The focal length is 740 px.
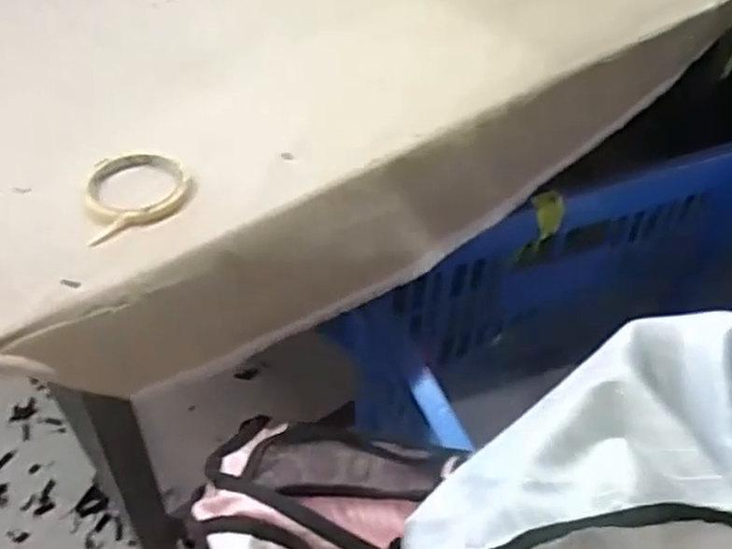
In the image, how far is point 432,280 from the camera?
0.932 meters

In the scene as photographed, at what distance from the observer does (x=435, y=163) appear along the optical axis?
2.308ft

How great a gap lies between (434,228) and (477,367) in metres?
0.470

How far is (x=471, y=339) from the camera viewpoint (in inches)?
39.94

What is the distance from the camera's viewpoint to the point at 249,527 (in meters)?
0.474

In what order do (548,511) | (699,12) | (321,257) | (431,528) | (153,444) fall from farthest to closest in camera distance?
(153,444) → (699,12) → (321,257) → (431,528) → (548,511)

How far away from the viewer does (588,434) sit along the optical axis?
1.257ft

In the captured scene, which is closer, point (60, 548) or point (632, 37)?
point (632, 37)

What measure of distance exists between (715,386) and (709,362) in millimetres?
14

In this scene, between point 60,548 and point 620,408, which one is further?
point 60,548

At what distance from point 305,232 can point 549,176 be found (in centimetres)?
35.2

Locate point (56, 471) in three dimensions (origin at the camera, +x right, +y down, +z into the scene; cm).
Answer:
(-52.2, 33.2, 124.8)

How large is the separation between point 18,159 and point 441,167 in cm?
39.6

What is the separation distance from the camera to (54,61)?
0.814 m

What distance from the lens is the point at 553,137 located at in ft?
2.757

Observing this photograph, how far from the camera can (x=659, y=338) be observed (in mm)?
418

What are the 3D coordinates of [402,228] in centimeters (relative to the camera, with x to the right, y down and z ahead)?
(3.5, -4.4, 70.3)

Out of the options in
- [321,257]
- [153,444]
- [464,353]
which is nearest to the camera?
[321,257]

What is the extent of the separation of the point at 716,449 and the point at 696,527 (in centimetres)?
6.7

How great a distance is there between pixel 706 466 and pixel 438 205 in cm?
40.8

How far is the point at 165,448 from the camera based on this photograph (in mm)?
1332

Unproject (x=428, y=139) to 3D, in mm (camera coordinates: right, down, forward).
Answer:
(58, -127, 696)

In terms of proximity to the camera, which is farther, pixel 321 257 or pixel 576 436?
pixel 321 257
